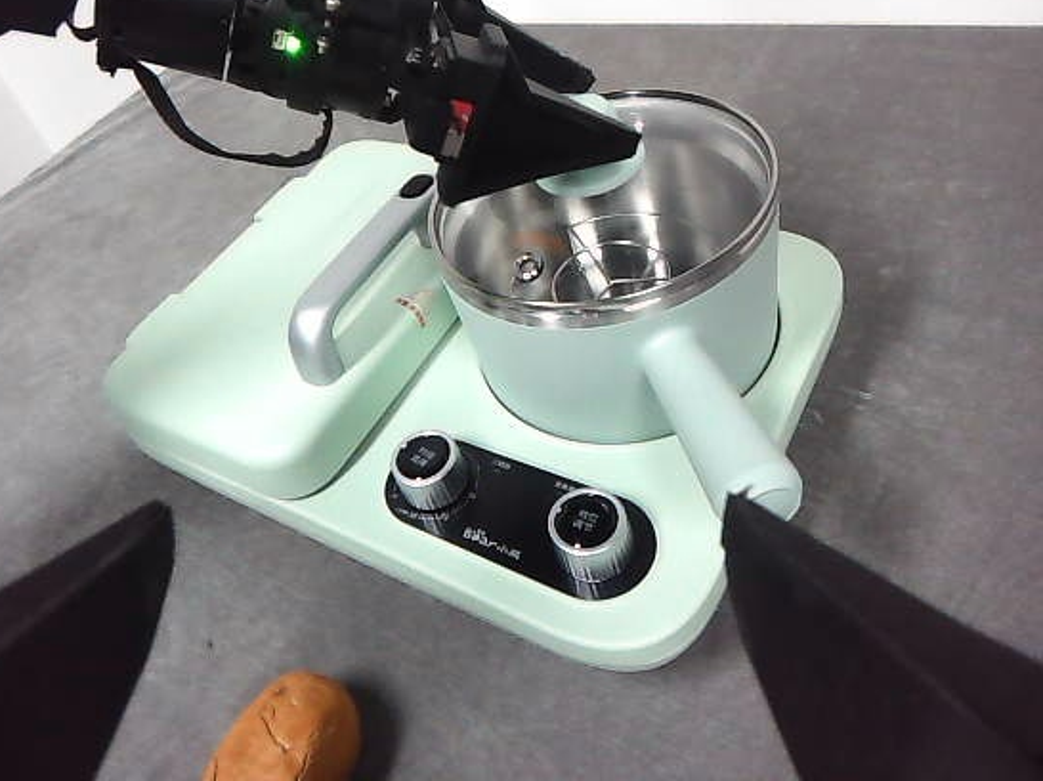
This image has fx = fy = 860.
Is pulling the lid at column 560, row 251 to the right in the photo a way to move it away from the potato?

yes

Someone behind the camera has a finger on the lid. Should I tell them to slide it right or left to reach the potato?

left

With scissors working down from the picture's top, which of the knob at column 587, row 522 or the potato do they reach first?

the knob

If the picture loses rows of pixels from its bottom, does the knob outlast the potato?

yes

